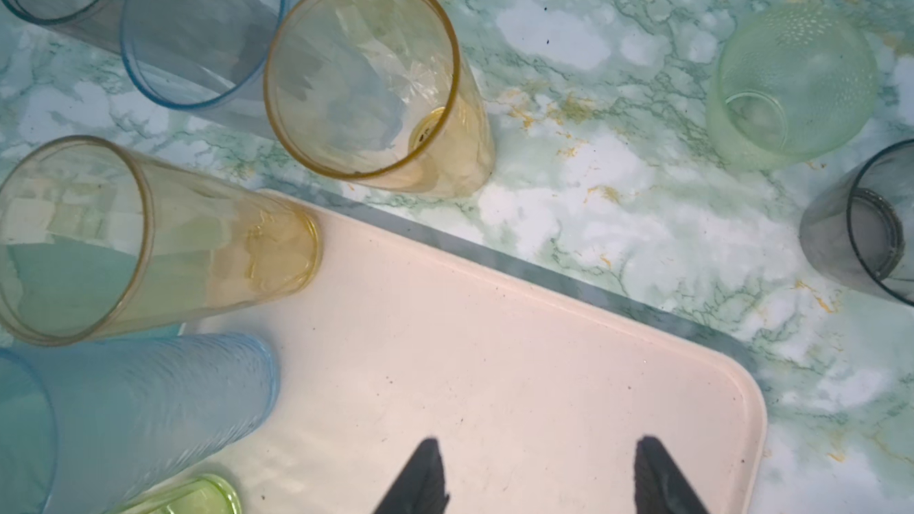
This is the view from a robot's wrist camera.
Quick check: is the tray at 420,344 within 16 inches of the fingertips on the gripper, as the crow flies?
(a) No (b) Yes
(b)
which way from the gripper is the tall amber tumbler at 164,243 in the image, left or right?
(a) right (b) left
(b)
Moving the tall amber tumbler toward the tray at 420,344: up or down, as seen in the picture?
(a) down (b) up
(a)
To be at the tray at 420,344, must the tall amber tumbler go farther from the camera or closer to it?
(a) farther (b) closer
(a)
